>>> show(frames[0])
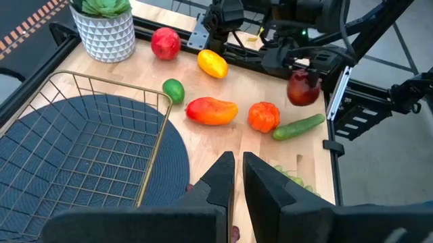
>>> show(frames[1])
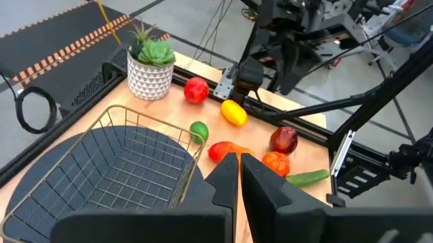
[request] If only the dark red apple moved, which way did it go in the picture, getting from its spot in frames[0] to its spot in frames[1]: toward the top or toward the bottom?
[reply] Toward the bottom
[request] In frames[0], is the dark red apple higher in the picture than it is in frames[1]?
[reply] Yes
